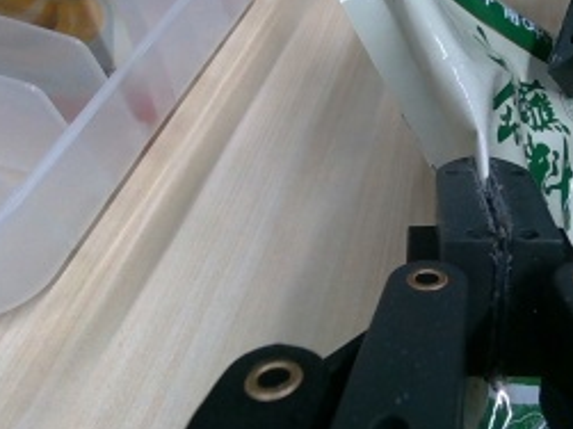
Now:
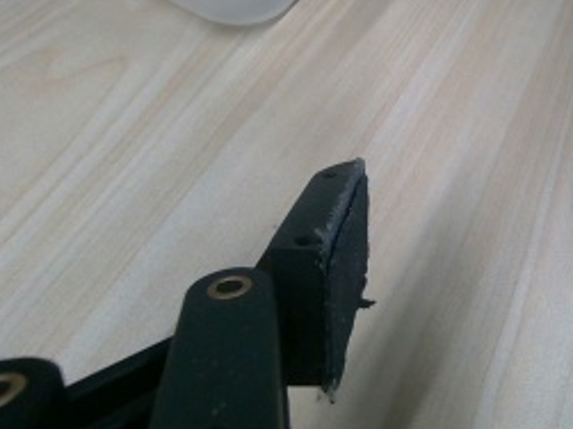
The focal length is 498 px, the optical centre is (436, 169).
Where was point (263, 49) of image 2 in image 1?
[36, 325]
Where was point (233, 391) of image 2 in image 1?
on the gripper
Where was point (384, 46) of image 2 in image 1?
[175, 280]
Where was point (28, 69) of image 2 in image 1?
out of view
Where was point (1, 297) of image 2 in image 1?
out of view
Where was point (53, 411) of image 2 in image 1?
on the gripper
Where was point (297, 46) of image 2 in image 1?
[77, 310]
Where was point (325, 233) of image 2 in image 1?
on the gripper
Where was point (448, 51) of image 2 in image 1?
[246, 264]
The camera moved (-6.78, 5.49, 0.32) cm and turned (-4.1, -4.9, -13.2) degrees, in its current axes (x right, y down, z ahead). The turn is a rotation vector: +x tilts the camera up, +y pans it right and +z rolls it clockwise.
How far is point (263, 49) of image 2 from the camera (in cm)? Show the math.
Same point in image 1: (36, 325)
Lens distortion: small
With the camera's turn undone = (36, 325) rotated by (4.1, 4.9, 13.2) degrees = (87, 196)
Parallax in x = 87 - 263 = -176 px
Pixels from centre = 87 - 436 = -349 px
Depth = (focal length × move right - pixels from centre × move ahead) / parallax = (498 × (-6.78) - (-349) × 0.32) / (-176) = (-3376.44 - (-111.68)) / (-176) = -3264.76 / (-176) = 18.5 cm
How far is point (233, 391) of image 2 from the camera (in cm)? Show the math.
Same point in image 1: it moves with the camera, so can't triangulate
Depth by eye ≈ 5.1 cm
